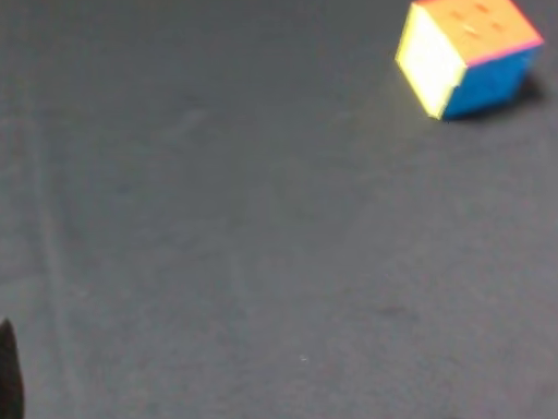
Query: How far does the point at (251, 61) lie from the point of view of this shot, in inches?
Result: approx. 18 inches
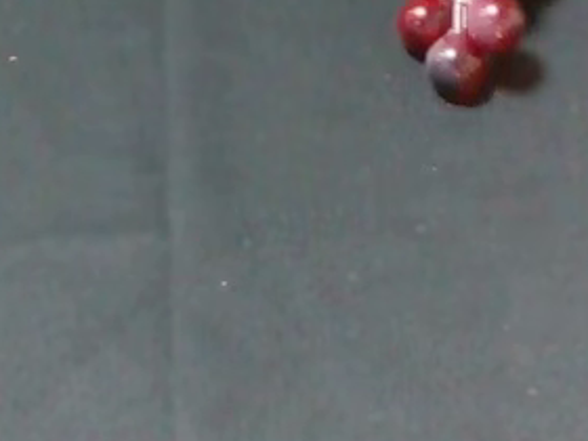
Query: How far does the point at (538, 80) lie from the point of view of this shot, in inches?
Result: approx. 16 inches
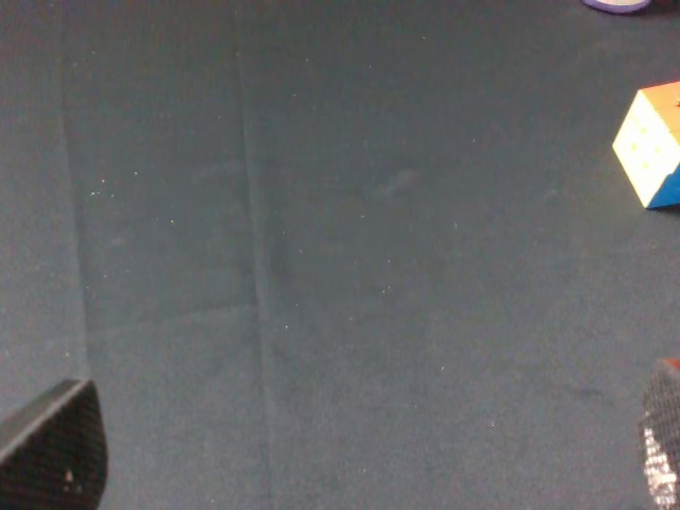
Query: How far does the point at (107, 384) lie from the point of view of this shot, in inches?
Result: approx. 14 inches
